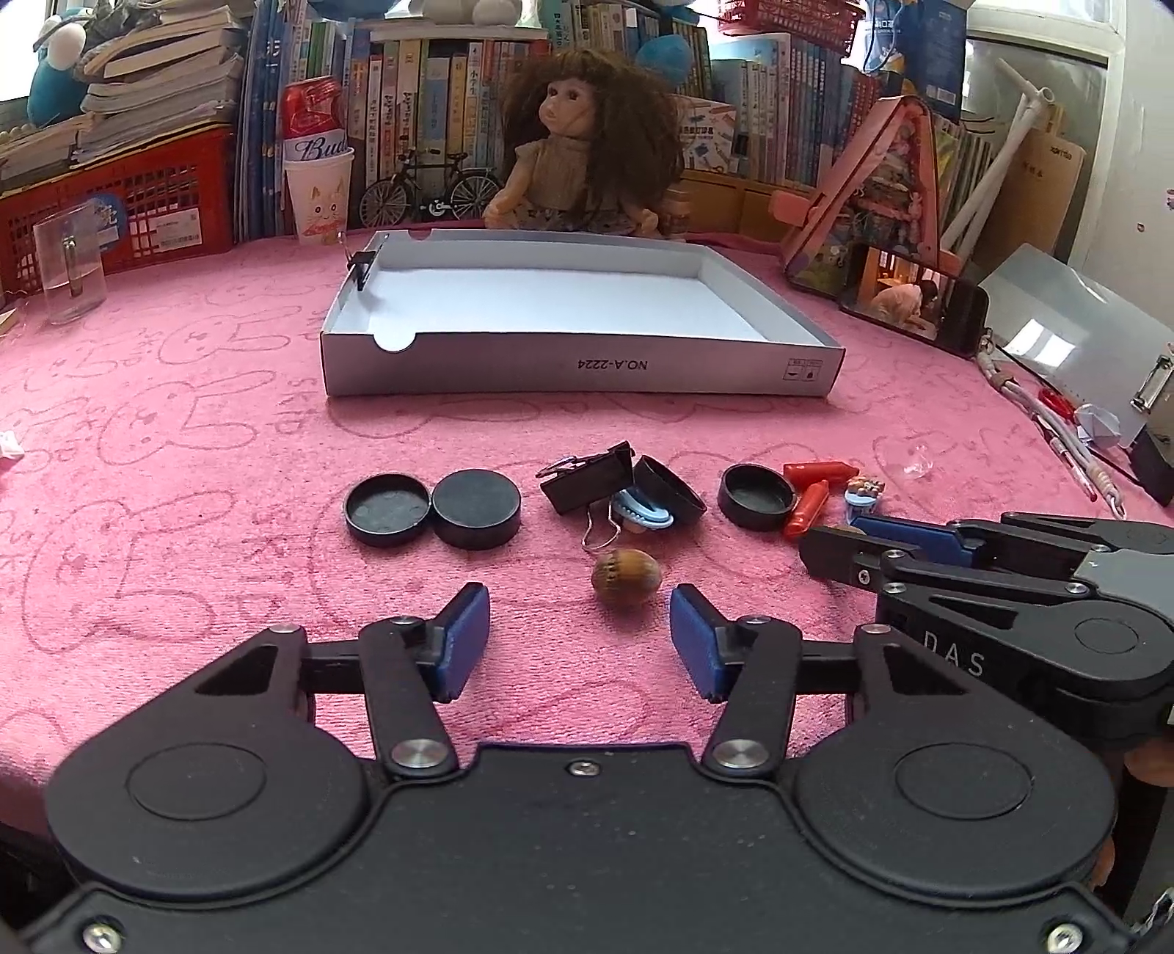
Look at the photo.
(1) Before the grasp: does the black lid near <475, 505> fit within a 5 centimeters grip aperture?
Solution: yes
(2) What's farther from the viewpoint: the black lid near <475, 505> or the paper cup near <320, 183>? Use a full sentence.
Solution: Ranking the black lid near <475, 505> and the paper cup near <320, 183> by depth, the farther comes out as the paper cup.
